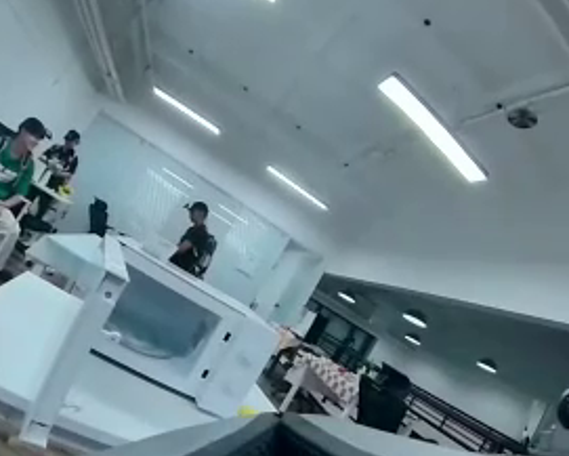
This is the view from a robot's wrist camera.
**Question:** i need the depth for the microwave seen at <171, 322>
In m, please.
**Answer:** About 0.849 metres.

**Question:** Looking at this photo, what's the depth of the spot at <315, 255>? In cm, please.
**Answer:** It's 586.3 centimetres away.

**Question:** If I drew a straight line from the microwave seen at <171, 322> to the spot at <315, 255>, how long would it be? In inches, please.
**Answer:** It's about 200.9 inches.

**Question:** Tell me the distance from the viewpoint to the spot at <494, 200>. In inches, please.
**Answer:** 141.3 inches.

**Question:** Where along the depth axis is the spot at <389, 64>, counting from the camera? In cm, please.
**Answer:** Roughly 309.4 centimetres.

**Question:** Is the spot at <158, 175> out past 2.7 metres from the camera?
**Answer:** yes

